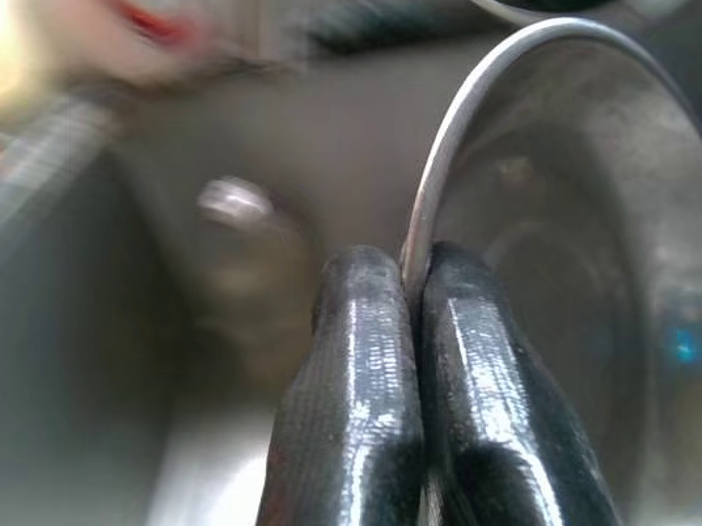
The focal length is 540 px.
I want to know how far the spot at pixel x=608, y=255 is from the camera. (in cm) No need to be exact.
Answer: 19
What's the camera depth reading for the spot at pixel x=592, y=245? (in cm) No need to be exact.
Answer: 18
Find the distance between the spot at pixel x=104, y=29 and the camera. (in cm) No need to be exact.
Answer: 33
How far off is the spot at pixel x=698, y=187 from whoever took this picture? (in cm) No need to be exact.
Answer: 18
Which sits further from the lens, the spot at pixel x=634, y=473 or the spot at pixel x=343, y=280?
Answer: spot at pixel x=634, y=473
